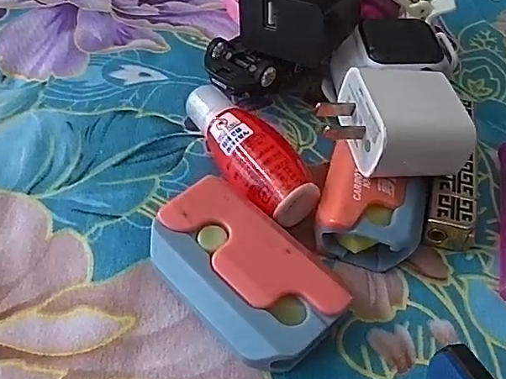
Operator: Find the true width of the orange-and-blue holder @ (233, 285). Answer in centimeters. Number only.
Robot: 4.0
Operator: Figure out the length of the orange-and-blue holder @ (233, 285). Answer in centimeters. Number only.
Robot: 6.9
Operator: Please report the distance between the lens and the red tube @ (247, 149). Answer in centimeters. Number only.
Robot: 19.9
